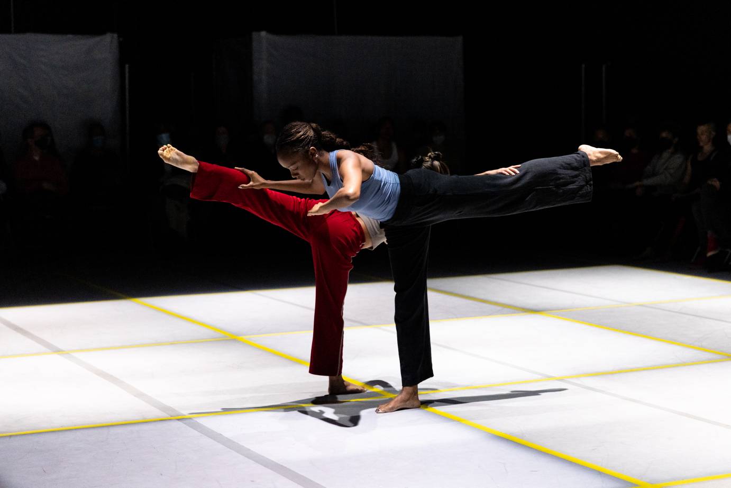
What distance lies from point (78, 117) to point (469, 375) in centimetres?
746

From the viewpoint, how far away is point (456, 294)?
823 centimetres

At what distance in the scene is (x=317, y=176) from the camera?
468cm

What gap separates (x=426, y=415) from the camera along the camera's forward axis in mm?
4703

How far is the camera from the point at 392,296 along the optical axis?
8.17 m

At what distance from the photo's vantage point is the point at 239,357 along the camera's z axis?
5973mm

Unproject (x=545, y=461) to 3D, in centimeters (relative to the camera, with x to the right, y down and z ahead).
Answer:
(69, 83, 398)

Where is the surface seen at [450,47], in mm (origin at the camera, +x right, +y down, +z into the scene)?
(1036, -2382, 12664)

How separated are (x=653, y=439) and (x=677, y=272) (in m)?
5.46

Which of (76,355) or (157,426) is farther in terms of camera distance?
(76,355)

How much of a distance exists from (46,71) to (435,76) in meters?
4.50

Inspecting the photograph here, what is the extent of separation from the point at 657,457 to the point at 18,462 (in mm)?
2460

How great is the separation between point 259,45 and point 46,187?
284 centimetres

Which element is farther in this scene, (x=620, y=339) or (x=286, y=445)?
(x=620, y=339)

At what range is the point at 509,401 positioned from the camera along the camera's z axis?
194 inches

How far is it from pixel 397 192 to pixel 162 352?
7.16ft

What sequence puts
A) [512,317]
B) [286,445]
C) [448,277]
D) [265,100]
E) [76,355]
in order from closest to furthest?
[286,445]
[76,355]
[512,317]
[448,277]
[265,100]

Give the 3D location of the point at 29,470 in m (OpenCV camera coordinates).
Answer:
(-1.26, 0.85, 3.92)

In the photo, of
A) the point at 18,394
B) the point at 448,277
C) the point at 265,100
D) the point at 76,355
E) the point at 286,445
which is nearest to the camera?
the point at 286,445

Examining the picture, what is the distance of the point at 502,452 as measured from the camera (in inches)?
162

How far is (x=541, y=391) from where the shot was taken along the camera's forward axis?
512 centimetres

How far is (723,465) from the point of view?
390 centimetres

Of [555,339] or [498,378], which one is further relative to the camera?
[555,339]
